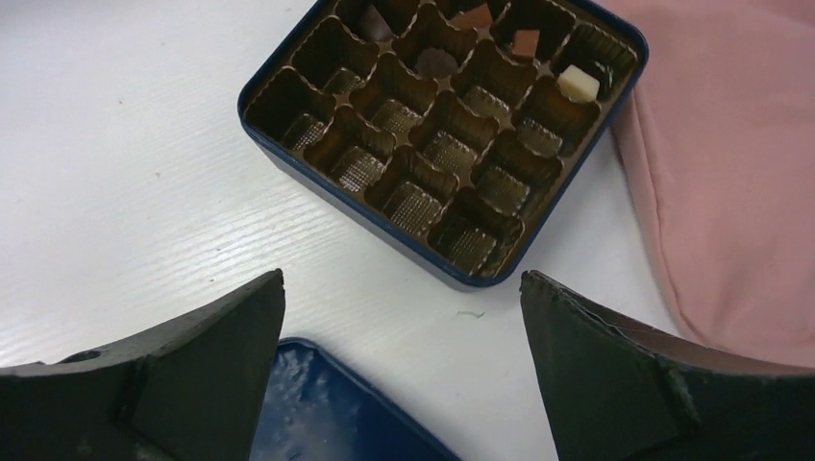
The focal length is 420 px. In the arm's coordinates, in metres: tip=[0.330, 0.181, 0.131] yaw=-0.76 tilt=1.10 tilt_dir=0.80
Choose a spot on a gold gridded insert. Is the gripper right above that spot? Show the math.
Gold gridded insert: pixel (451, 151)
Spot straight below the gripper: (397, 297)
Offset right in the image ~ 0.035 m
Offset up in the image ~ 0.098 m
Image right, in the arm's axes = (cos(yaw), sin(yaw)) = (cos(-0.76), sin(-0.76)) = (0.725, -0.689)
Image up, in the arm's axes = (-sin(yaw), cos(yaw)) = (0.689, 0.725)
Move = offset right * image right + offset up * image up = 0.035 * (0.725, -0.689) + 0.098 * (0.689, 0.725) = (0.093, 0.047) m
Goal = tip + move = (0.330, 0.181) + (0.093, 0.047) = (0.423, 0.228) m
Distance to move = sqrt(0.093**2 + 0.047**2) = 0.104 m
Lined up (within 0.02 m)? 0.104 >= 0.02, so no
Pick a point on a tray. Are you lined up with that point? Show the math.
Tray: pixel (330, 420)
Spot straight below the gripper: (397, 297)
Offset right in the image ~ -0.041 m
Offset up in the image ~ -0.075 m
Image right, in the arm's axes = (cos(yaw), sin(yaw)) = (cos(-0.76), sin(-0.76)) = (0.725, -0.689)
Image up, in the arm's axes = (-sin(yaw), cos(yaw)) = (0.689, 0.725)
Move = offset right * image right + offset up * image up = -0.041 * (0.725, -0.689) + (-0.075) * (0.689, 0.725) = (-0.081, -0.026) m
Goal = tip + move = (0.330, 0.181) + (-0.081, -0.026) = (0.249, 0.155) m
Distance to move = sqrt((-0.081)**2 + (-0.026)**2) = 0.085 m
Lined up (within 0.02 m)? 0.085 >= 0.02, so no
